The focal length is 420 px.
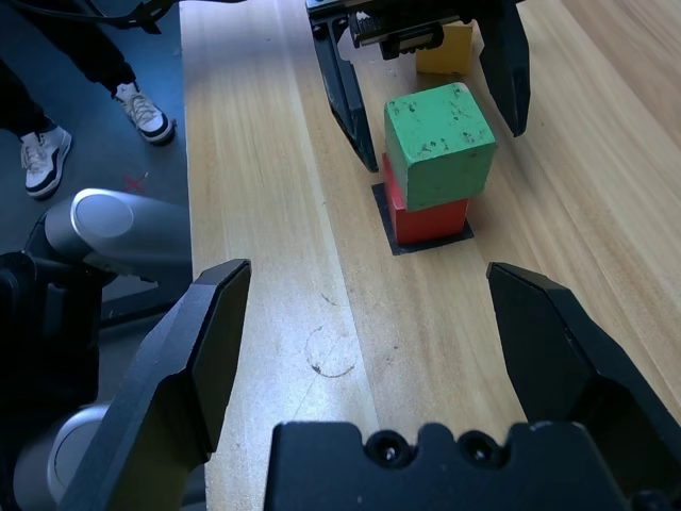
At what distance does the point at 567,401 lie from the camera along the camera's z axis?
0.281 feet

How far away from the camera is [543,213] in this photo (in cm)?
24.6

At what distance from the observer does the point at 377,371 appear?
218mm

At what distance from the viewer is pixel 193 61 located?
0.363 m

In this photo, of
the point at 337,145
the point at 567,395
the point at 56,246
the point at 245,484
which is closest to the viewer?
the point at 567,395

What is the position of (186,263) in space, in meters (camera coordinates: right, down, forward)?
(-0.176, 0.009, 0.501)

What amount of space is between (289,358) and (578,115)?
244mm

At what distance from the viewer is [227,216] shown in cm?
27.9

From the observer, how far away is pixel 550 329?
94mm

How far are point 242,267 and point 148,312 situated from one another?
108.8 cm

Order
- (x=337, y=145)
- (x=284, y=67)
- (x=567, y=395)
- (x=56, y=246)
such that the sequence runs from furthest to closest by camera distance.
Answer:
(x=56, y=246) > (x=284, y=67) > (x=337, y=145) > (x=567, y=395)

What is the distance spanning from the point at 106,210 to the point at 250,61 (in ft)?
0.749

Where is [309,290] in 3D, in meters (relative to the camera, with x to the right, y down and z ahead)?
(-0.014, 0.020, 0.246)

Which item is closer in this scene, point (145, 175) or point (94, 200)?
point (94, 200)

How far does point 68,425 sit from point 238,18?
381mm

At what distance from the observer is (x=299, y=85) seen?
0.328 metres

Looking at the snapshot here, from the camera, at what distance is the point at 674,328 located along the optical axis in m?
0.205

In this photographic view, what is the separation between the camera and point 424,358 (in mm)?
218

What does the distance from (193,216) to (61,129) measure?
1.680 metres

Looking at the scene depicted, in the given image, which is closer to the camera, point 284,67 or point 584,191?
point 584,191

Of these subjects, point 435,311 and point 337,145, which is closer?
point 435,311

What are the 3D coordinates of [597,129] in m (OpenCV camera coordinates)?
(0.172, -0.082, 0.267)

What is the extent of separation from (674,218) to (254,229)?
0.247m
